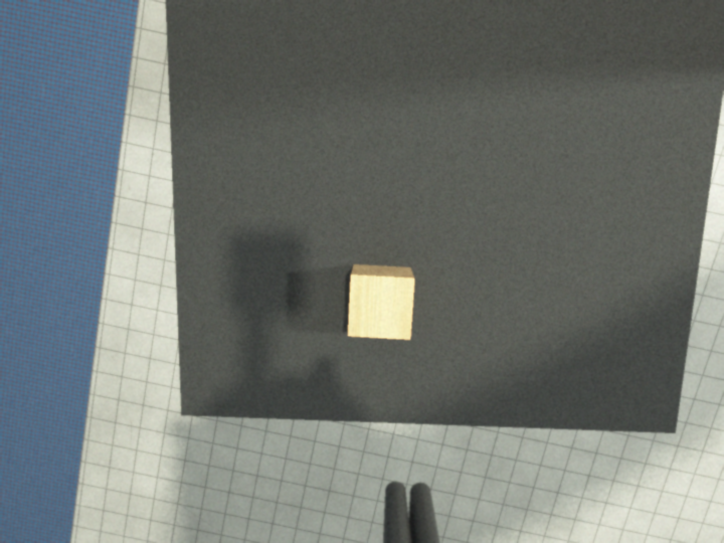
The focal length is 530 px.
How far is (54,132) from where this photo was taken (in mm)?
1116

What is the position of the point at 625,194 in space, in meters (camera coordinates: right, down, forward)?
(0.208, -0.060, 0.420)

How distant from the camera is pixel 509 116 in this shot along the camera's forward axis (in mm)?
412

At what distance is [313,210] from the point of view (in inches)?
16.88

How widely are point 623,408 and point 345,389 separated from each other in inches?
9.30

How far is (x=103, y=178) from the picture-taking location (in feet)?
3.708

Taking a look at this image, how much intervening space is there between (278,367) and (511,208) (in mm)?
233

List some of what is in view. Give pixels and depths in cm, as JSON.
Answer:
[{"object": "cube", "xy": [381, 302], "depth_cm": 39.3}]

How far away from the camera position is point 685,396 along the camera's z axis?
1.470 ft

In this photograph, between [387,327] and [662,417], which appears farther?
[662,417]

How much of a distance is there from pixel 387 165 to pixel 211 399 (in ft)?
0.815

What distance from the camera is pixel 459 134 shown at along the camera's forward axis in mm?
415

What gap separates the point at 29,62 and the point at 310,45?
38.29 inches

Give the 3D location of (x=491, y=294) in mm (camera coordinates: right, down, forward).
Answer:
(106, 19, 437)

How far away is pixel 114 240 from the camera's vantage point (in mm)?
438

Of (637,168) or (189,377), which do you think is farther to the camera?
(189,377)

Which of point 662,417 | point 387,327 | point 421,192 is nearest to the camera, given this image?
point 387,327

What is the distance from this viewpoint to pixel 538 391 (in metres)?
0.451
